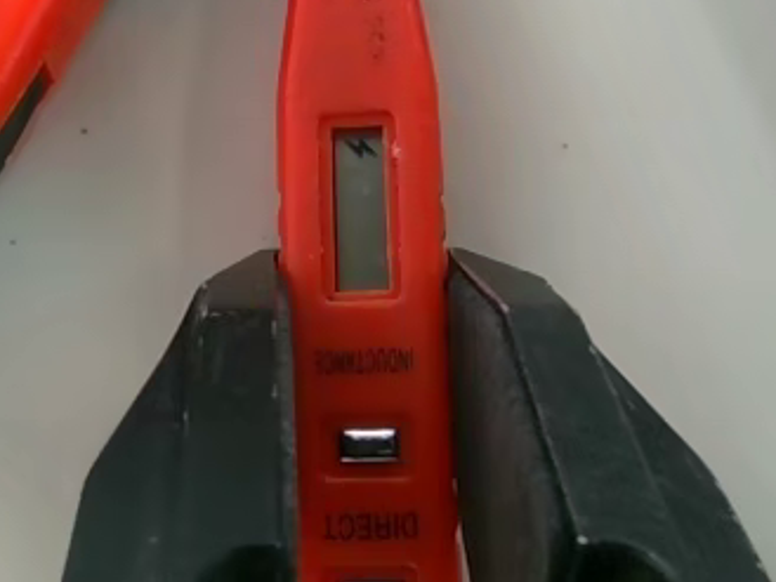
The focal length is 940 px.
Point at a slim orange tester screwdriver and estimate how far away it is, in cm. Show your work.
Pixel: (352, 140)
Edges: (280, 178), (440, 172)
Size in the image = √((440 - 280)² + (178 - 172)²) = 160 px
True size ≈ 1.6 cm
Distance = focal length · true size / size in the image = 940 · 1.6 / 160 = 9.4 cm
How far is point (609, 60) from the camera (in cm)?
10.5
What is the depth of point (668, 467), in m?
0.065
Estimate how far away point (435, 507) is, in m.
0.086
